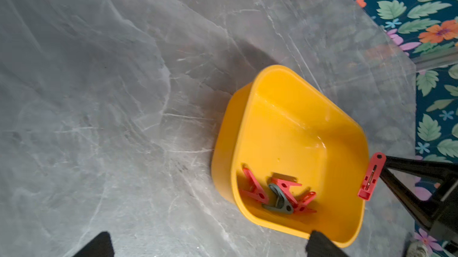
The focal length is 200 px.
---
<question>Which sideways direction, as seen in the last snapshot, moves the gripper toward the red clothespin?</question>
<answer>right</answer>
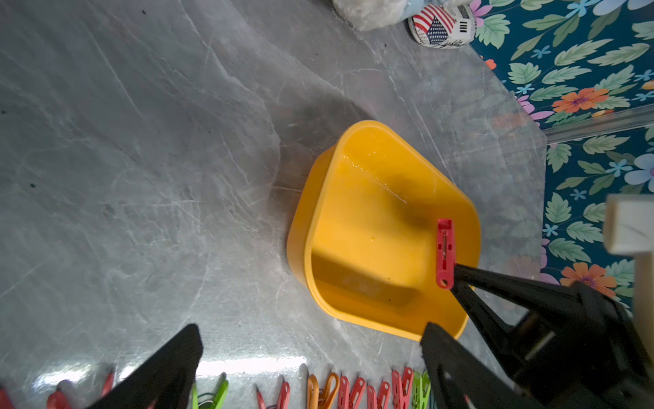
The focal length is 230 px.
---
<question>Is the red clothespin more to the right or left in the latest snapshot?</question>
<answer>right</answer>
